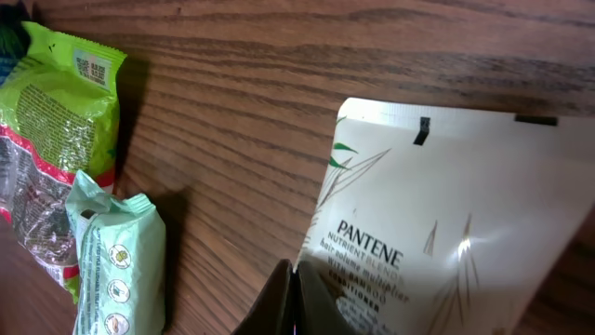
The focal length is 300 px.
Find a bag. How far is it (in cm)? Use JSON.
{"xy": [59, 97], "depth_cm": 17.5}
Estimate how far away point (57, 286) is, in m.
0.279
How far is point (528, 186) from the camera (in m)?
0.080
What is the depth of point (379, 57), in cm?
10.6
